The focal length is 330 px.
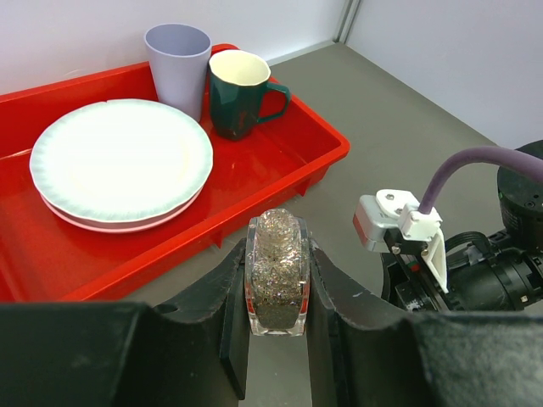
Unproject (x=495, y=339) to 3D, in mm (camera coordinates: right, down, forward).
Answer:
(21, 13, 31)

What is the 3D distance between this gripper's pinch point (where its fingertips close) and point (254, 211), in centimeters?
26.4

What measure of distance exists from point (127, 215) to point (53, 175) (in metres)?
0.099

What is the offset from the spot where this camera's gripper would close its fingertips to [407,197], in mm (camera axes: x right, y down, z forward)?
(95, -24, 92)

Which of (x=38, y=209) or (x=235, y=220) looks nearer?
(x=235, y=220)

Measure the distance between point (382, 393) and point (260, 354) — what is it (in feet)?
1.084

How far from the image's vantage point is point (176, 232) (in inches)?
15.94

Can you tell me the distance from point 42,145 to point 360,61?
666 millimetres

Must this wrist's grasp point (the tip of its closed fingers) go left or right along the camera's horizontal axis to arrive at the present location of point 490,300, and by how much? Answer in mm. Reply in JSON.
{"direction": "right", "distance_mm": 148}

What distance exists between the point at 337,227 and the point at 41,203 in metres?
0.377

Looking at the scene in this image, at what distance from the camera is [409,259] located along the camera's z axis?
0.253 metres

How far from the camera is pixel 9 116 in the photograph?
0.400 m

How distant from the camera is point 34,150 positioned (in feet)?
1.240

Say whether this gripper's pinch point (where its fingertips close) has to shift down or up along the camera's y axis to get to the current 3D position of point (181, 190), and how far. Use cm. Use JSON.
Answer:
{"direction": "up", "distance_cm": 3.6}

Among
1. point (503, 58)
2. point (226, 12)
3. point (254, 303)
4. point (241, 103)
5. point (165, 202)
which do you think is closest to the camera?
point (254, 303)

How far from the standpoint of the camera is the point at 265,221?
0.104 m

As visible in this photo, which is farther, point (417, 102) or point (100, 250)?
point (417, 102)

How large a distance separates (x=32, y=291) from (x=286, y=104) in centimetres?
37.9

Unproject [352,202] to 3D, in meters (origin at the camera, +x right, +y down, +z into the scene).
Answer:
(0.115, -0.003, 0.498)

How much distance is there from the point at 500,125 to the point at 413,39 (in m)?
0.260

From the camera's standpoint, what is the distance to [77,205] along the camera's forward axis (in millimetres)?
355

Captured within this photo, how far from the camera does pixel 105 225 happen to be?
0.352m

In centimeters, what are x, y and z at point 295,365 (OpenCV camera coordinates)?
(2.1, 17.0, 34.5)

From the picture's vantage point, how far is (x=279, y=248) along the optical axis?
4.06 inches

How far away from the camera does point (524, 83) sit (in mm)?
616

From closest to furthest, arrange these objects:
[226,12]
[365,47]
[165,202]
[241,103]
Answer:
1. [165,202]
2. [241,103]
3. [226,12]
4. [365,47]

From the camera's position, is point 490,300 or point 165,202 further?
point 165,202
